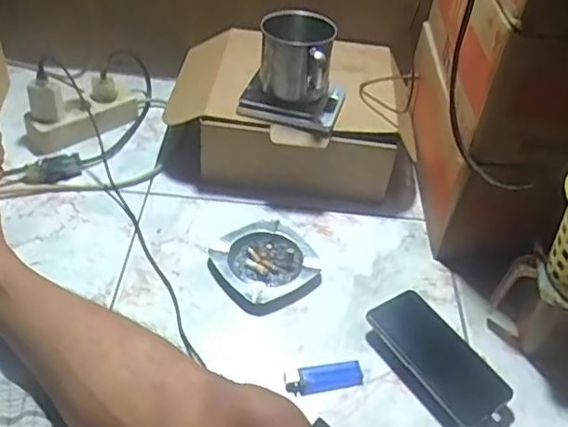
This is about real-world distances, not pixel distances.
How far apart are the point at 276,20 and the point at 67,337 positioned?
45.0 centimetres

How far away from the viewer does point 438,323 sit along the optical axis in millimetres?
658

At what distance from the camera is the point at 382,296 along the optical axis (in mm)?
718

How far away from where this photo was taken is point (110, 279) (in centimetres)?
69.9

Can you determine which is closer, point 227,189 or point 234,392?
point 234,392

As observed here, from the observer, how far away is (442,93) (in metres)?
0.77

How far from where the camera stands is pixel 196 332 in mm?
668

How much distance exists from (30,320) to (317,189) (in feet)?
1.27

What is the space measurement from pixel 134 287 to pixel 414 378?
32.4 centimetres

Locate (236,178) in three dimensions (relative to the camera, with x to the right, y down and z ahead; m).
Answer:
(-0.064, -0.047, 0.815)

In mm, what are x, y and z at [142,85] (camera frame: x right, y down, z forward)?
(-228, -207, 980)

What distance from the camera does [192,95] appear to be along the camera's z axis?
0.83 m

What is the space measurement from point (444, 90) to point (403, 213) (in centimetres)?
17.1

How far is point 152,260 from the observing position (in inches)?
28.56

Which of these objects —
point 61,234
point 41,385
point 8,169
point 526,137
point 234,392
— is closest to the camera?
point 234,392

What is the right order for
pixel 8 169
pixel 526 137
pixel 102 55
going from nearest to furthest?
pixel 526 137 → pixel 8 169 → pixel 102 55

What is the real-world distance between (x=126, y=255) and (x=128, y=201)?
0.311ft

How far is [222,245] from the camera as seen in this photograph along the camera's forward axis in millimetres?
738

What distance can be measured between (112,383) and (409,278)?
14.86 inches

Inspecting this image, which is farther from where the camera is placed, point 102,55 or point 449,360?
point 102,55

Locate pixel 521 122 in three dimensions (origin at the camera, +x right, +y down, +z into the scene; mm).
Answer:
(230, -88, 588)

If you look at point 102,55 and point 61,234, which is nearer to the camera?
point 61,234

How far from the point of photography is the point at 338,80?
2.649 ft
